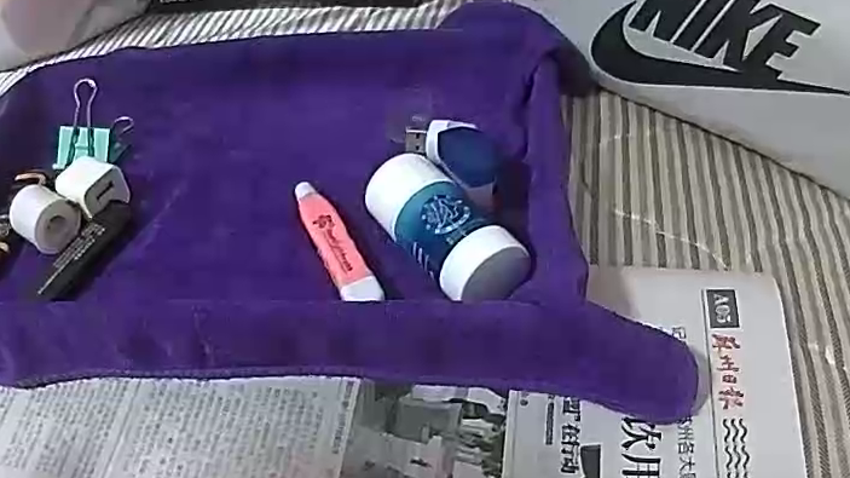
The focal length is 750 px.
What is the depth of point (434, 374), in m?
0.29
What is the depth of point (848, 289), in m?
0.33
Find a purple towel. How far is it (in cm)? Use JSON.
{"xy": [223, 266], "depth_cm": 32.8}
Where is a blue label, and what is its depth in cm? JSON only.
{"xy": [437, 218], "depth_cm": 29.7}
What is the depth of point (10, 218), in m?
0.33
